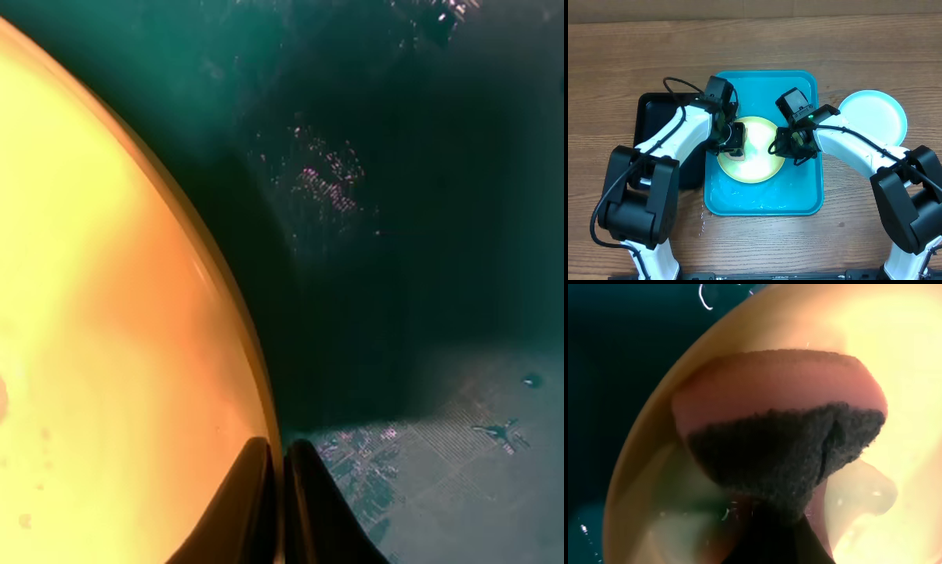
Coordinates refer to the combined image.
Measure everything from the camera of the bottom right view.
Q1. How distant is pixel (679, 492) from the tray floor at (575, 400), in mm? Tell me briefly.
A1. The 3D distance between the tray floor at (575, 400) and pixel (679, 492) comes to 42 mm.

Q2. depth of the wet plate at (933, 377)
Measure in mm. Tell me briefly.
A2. The wet plate at (933, 377) has a depth from the camera of 92 mm.

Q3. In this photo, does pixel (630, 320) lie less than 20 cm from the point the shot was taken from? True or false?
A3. true

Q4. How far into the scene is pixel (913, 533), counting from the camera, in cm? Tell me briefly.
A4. Pixel (913, 533) sits 12.7 cm from the camera.

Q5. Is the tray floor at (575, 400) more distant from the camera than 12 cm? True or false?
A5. false

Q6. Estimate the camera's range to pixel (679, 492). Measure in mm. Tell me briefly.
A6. Pixel (679, 492) has a depth from the camera of 92 mm.

